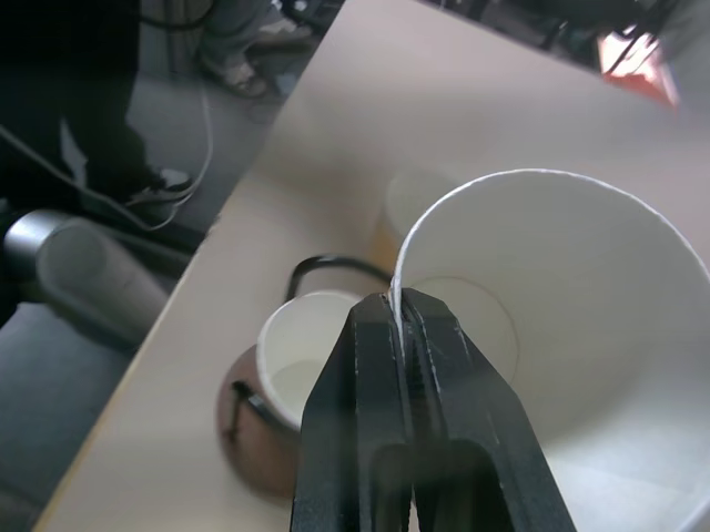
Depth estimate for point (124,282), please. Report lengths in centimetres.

43.4 cm

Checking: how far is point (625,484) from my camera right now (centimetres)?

9.3 cm

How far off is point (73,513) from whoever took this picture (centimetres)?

23.8 cm

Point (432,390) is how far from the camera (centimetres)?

6.3 cm

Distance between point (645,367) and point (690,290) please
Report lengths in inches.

0.9 in

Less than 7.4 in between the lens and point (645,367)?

yep

